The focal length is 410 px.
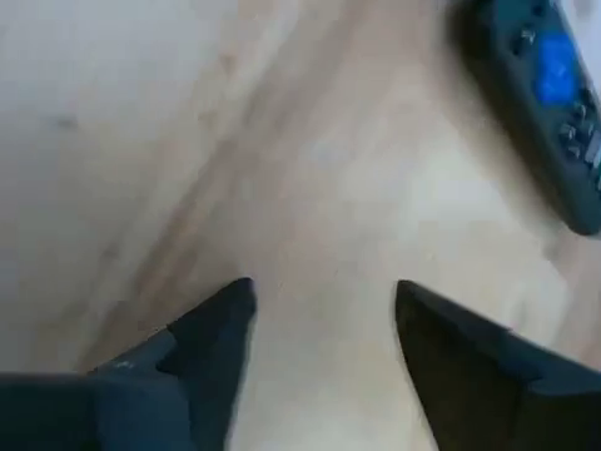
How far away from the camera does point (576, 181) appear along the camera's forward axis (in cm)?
17.1

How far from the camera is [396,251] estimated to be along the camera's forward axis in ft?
0.431

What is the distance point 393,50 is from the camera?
0.409ft

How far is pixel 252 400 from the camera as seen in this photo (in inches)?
4.25

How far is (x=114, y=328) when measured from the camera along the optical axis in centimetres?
8.5

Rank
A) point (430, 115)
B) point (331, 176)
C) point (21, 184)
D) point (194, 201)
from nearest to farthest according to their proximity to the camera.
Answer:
point (21, 184) < point (194, 201) < point (331, 176) < point (430, 115)

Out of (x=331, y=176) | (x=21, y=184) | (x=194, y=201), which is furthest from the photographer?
(x=331, y=176)

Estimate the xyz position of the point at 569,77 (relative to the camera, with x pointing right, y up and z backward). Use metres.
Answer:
(0.100, 0.055, -0.155)

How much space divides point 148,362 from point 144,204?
0.037 metres

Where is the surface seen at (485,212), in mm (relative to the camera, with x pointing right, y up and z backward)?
(71, 5, -159)

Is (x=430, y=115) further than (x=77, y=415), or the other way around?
(x=430, y=115)

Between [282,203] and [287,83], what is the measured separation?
3.1 centimetres

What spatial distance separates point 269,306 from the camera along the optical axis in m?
0.109

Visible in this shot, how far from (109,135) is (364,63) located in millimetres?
75

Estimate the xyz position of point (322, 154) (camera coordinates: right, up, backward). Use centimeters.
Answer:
(0.6, 2.0, -11.3)

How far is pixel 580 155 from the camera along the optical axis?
168 millimetres

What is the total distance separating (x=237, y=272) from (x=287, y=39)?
0.198 feet

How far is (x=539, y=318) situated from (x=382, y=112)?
136 mm

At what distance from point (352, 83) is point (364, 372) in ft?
0.289

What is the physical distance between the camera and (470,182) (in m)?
0.151

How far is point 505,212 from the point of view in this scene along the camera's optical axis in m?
0.168

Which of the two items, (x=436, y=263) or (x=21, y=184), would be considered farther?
(x=436, y=263)

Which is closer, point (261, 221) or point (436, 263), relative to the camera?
point (261, 221)
